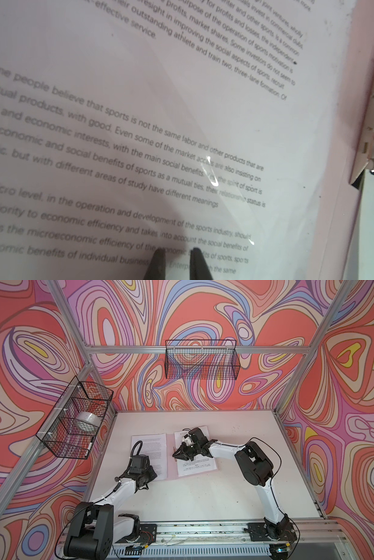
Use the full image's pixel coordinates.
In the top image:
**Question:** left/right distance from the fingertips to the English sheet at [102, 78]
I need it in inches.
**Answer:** 1.2 inches left

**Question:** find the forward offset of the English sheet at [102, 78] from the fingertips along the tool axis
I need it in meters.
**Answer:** ~0.033 meters

